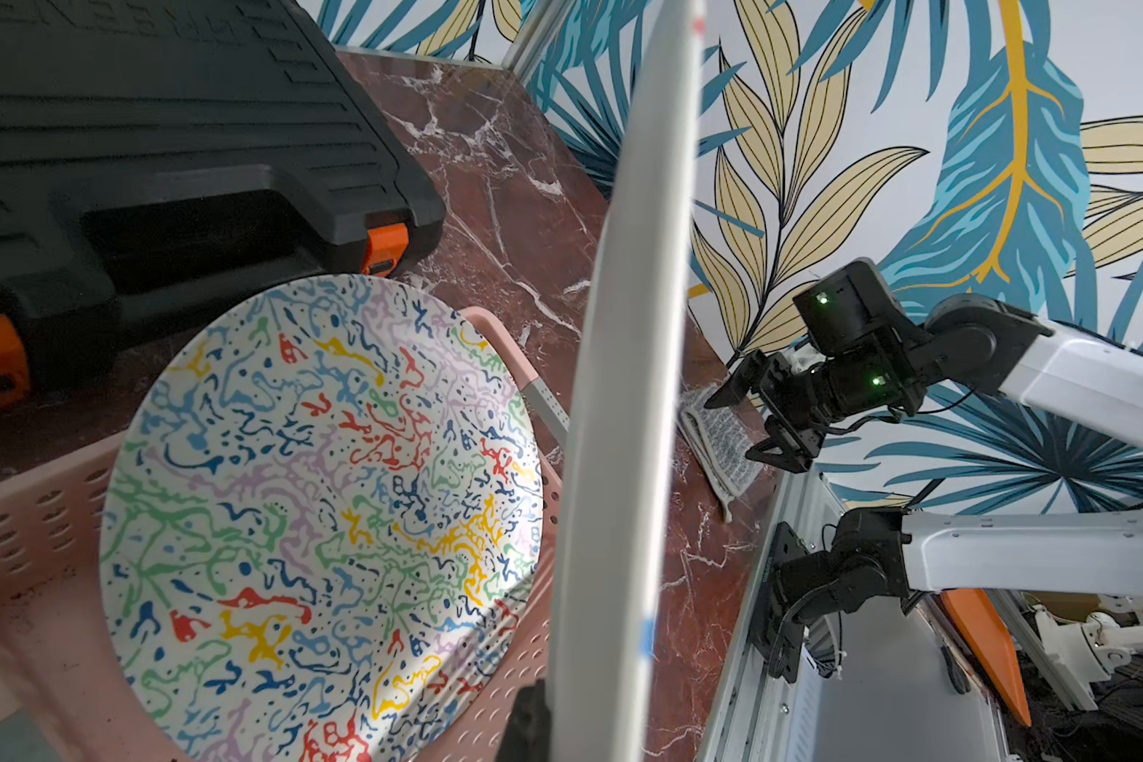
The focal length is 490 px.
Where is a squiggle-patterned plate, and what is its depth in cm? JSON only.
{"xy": [319, 554], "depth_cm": 25.1}
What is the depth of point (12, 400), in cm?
22.6
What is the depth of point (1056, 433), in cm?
65.1
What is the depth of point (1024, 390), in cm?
39.0
